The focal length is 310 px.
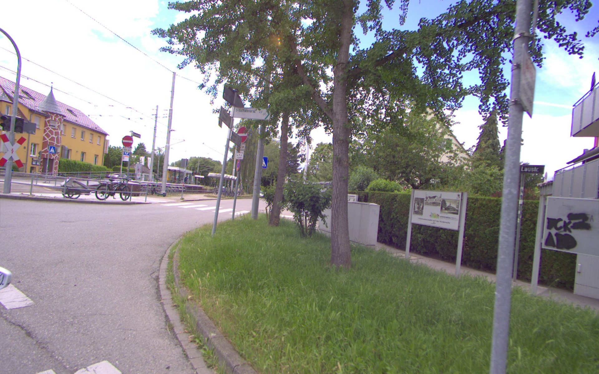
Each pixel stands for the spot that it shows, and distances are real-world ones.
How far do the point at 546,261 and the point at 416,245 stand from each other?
3667 mm

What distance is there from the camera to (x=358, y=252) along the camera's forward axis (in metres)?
7.30

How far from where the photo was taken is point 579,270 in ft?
21.6

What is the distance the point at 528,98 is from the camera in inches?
67.7

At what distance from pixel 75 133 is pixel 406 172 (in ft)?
167

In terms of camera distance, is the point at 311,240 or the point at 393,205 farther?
the point at 393,205

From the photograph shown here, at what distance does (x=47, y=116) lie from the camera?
3881 centimetres

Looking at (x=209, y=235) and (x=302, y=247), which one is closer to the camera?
(x=302, y=247)

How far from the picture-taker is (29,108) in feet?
119

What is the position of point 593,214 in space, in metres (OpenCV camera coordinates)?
(4.44, 0.28, 4.67)

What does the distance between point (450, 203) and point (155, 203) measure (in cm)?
1662

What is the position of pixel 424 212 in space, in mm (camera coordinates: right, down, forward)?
(2799, 378, 6963)

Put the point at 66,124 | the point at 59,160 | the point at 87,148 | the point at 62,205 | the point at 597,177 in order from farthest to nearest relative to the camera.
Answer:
1. the point at 87,148
2. the point at 66,124
3. the point at 59,160
4. the point at 62,205
5. the point at 597,177

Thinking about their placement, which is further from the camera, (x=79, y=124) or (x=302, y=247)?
(x=79, y=124)

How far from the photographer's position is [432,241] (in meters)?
9.71

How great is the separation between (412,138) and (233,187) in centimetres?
3648

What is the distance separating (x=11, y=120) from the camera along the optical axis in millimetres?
34308

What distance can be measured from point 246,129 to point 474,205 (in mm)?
7720

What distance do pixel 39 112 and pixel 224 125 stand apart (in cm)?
4448

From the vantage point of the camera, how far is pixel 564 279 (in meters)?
6.96

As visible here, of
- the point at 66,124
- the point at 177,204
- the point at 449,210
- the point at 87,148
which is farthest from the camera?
the point at 87,148

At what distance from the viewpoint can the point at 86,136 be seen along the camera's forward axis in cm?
5096

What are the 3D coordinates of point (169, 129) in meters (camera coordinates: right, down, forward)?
(-10.43, -5.08, 24.52)
